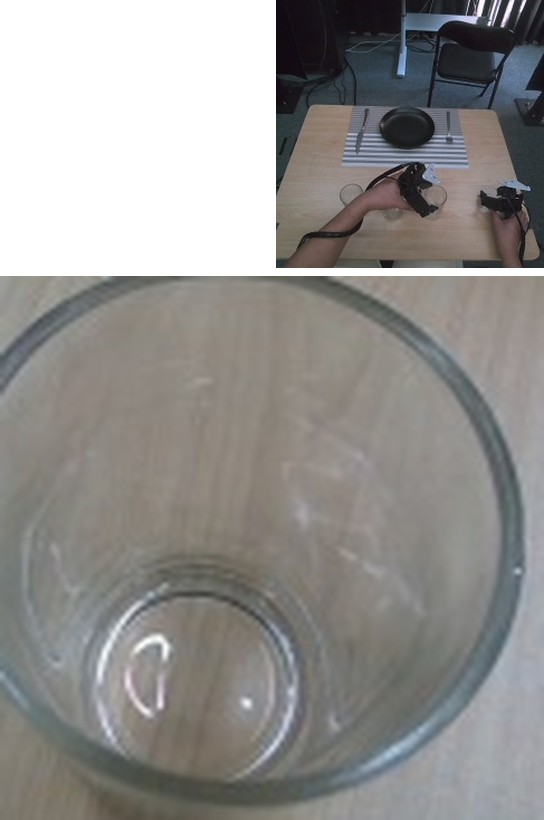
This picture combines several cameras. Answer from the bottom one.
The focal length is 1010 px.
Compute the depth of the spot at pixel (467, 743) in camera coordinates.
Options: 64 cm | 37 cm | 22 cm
22 cm
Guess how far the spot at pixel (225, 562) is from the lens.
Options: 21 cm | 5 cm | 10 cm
21 cm
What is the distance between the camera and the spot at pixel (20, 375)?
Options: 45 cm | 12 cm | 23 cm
12 cm
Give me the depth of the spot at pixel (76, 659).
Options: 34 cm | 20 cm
20 cm
